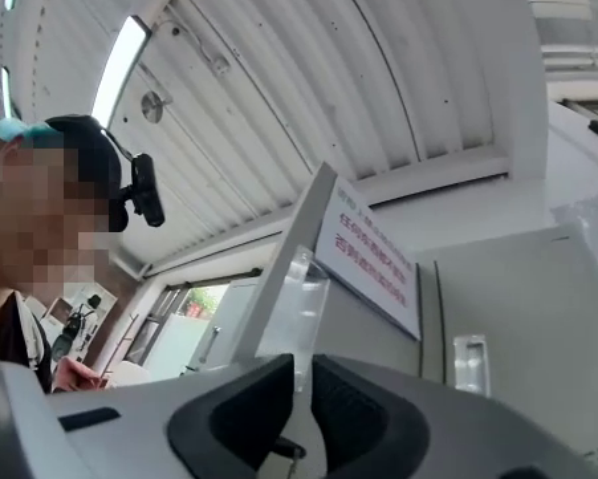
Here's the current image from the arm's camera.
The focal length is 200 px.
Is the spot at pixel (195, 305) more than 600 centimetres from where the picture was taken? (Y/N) N
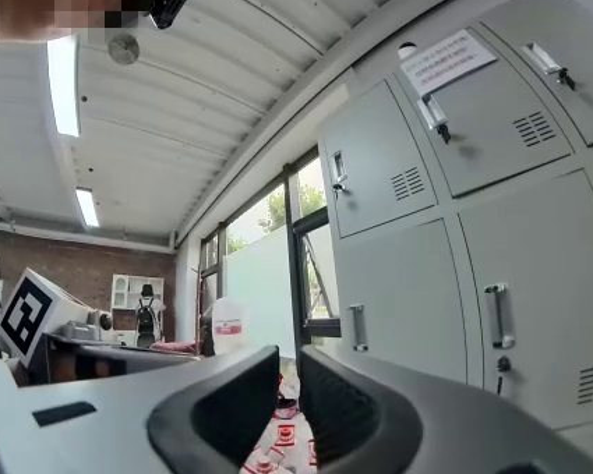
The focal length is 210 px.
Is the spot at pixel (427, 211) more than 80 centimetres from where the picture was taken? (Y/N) N
